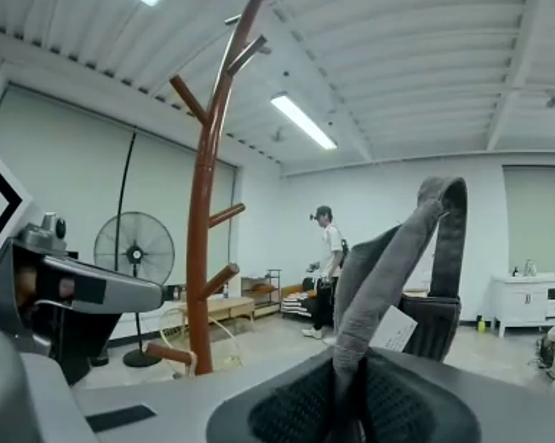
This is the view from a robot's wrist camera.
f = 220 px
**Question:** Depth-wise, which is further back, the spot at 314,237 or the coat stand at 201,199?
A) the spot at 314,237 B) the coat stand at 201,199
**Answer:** A) the spot at 314,237

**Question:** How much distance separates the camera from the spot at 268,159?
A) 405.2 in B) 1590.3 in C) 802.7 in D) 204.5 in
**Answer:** D) 204.5 in

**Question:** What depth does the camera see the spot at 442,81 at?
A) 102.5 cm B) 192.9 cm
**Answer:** B) 192.9 cm

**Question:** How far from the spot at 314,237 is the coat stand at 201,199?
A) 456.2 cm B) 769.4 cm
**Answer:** A) 456.2 cm

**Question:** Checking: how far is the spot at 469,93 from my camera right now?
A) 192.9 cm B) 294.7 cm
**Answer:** A) 192.9 cm

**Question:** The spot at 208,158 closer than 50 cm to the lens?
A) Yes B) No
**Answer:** A) Yes

